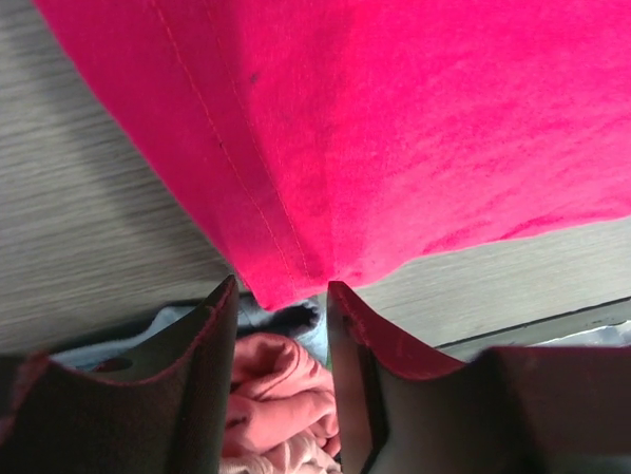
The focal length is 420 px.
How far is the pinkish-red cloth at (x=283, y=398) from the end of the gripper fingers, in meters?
0.068 m

